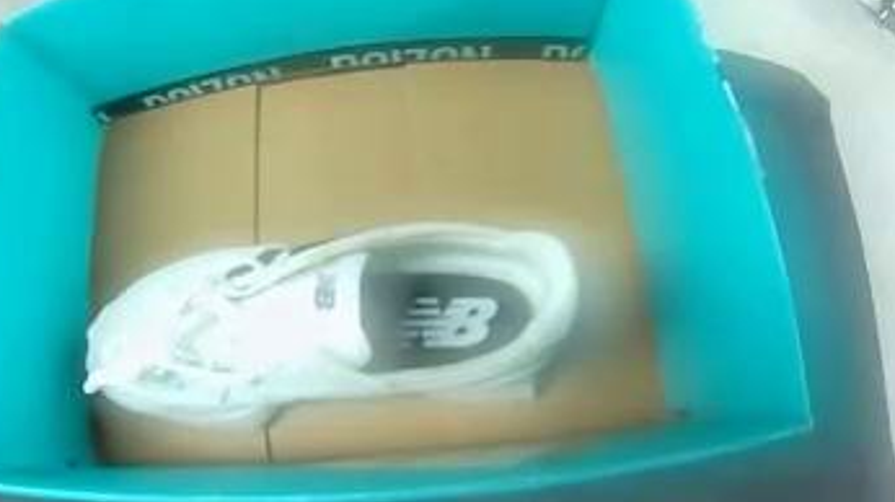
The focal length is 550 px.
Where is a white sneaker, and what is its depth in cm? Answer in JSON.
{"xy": [226, 337], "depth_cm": 25.0}
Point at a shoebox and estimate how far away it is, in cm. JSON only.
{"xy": [500, 65], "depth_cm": 36.5}
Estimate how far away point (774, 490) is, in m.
0.323
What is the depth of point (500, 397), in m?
0.322
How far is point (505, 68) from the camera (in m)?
0.365
